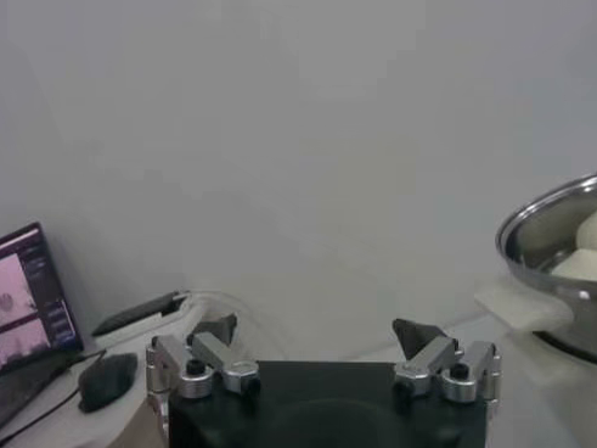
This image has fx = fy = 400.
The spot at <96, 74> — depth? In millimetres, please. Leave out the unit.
679
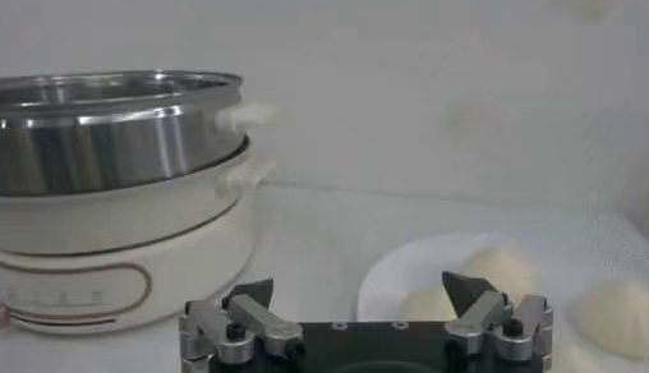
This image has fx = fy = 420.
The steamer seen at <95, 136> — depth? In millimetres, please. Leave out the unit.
302
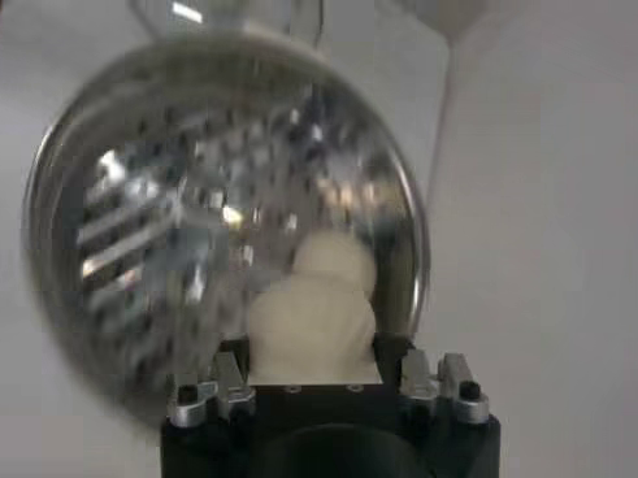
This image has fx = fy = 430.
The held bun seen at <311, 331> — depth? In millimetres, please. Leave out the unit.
229
